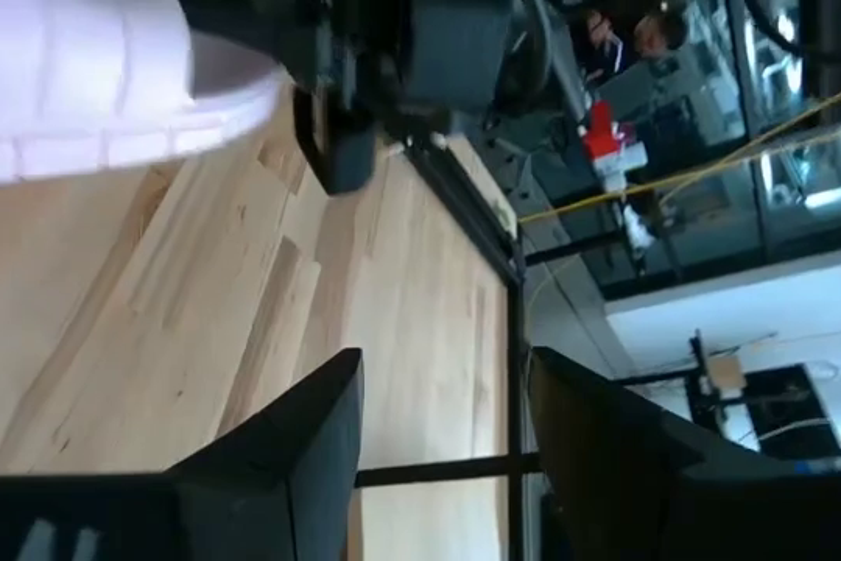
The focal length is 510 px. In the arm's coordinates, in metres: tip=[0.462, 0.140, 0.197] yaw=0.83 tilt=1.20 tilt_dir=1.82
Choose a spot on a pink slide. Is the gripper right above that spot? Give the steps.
Pink slide: pixel (55, 86)
Going straight down, the gripper lands at: (33, 465)
Gap right in the image ≈ -0.071 m (measured parallel to the ground, though from here the point appears right of the landing spot)
Gap up in the image ≈ 0.082 m
Image right, in the arm's axes = (cos(yaw), sin(yaw)) = (cos(0.83), sin(0.83)) = (0.675, 0.738)
Image up, in the arm's axes = (-sin(yaw), cos(yaw)) = (-0.738, 0.675)
Move = gap right × image right + gap up × image up = -0.071 × (0.675, 0.738) + 0.082 × (-0.738, 0.675) = (-0.108, 0.003) m
Goal = tip + move = (0.462, 0.140) + (-0.108, 0.003) = (0.354, 0.143) m
Distance to move = √((-0.108)² + 0.003²) = 0.108 m
Lined up (within 0.02 m)? 0.108 ≥ 0.02, so no
